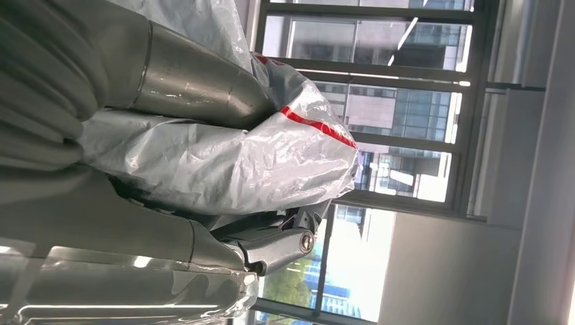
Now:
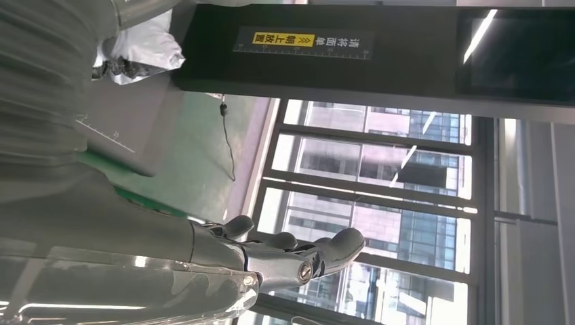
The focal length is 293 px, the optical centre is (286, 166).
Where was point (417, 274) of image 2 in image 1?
[407, 149]
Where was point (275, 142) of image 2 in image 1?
[263, 26]
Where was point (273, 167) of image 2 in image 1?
[264, 53]
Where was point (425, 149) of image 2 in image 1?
[425, 21]
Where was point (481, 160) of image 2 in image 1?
[482, 30]
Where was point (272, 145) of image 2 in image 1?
[260, 30]
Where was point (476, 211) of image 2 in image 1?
[469, 84]
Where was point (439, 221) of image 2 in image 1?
[431, 97]
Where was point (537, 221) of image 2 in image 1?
[526, 88]
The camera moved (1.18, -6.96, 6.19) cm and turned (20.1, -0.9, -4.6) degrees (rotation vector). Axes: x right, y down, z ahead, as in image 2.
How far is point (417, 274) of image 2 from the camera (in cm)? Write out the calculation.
In image 1: (407, 149)
Lens distortion: small
With the camera's turn undone = (407, 149) rotated by (-20.1, 0.9, 4.6) degrees = (415, 265)
Parallax in y = 265 - 274 = -9 px, too small to triangulate
Depth by eye ≈ 234.6 cm
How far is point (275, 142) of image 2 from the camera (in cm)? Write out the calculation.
In image 1: (263, 26)
Lens distortion: small
With the camera's turn undone = (263, 26) rotated by (-20.1, 0.9, 4.6) degrees = (276, 137)
Parallax in y = 137 - 142 = -5 px, too small to triangulate
Depth by eye ≈ 312.8 cm
